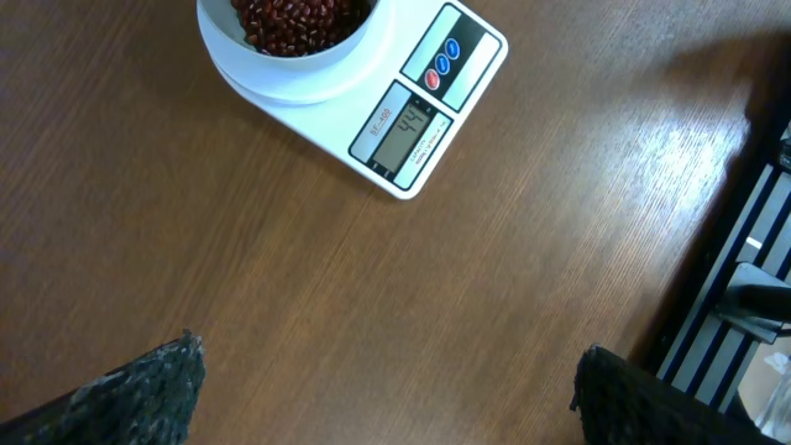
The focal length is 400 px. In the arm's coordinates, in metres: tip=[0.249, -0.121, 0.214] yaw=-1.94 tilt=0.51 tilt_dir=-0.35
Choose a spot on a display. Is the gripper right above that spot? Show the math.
Display: pixel (413, 119)
Spot straight below the gripper: (397, 282)
Offset right in the picture ≈ 0.011 m
Offset up in the picture ≈ 0.126 m
Picture right, in the arm's axes = (cos(yaw), sin(yaw)) = (cos(-1.94), sin(-1.94)) = (-0.361, -0.933)
Picture up, in the arm's axes = (-sin(yaw), cos(yaw)) = (0.933, -0.361)
Move = offset right × picture right + offset up × picture up = 0.011 × (-0.361, -0.933) + 0.126 × (0.933, -0.361) = (0.114, -0.056) m
Target = tip + move = (0.249, -0.121) + (0.114, -0.056) = (0.363, -0.177) m
Distance to move = √(0.114² + (-0.056)²) = 0.127 m
Lined up (within 0.02 m)? 0.127 ≥ 0.02, so no
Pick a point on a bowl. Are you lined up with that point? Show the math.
Bowl: pixel (339, 50)
Spot straight below the gripper: (397, 282)
Offset right in the picture ≈ -0.037 m
Offset up in the picture ≈ 0.151 m
Picture right, in the arm's axes = (cos(yaw), sin(yaw)) = (cos(-1.94), sin(-1.94)) = (-0.361, -0.933)
Picture up, in the arm's axes = (-sin(yaw), cos(yaw)) = (0.933, -0.361)
Move = offset right × picture right + offset up × picture up = -0.037 × (-0.361, -0.933) + 0.151 × (0.933, -0.361) = (0.154, -0.020) m
Target = tip + move = (0.249, -0.121) + (0.154, -0.020) = (0.403, -0.141) m
Distance to move = √(0.154² + (-0.020)²) = 0.155 m
Lined up (within 0.02 m)? 0.155 ≥ 0.02, so no
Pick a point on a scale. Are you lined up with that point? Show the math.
Scale: pixel (380, 106)
Spot straight below the gripper: (397, 282)
Offset right in the picture ≈ -0.014 m
Offset up in the picture ≈ 0.134 m
Picture right, in the arm's axes = (cos(yaw), sin(yaw)) = (cos(-1.94), sin(-1.94)) = (-0.361, -0.933)
Picture up, in the arm's axes = (-sin(yaw), cos(yaw)) = (0.933, -0.361)
Move = offset right × picture right + offset up × picture up = -0.014 × (-0.361, -0.933) + 0.134 × (0.933, -0.361) = (0.130, -0.035) m
Target = tip + move = (0.249, -0.121) + (0.130, -0.035) = (0.379, -0.156) m
Distance to move = √(0.130² + (-0.035)²) = 0.135 m
Lined up (within 0.02 m)? 0.135 ≥ 0.02, so no
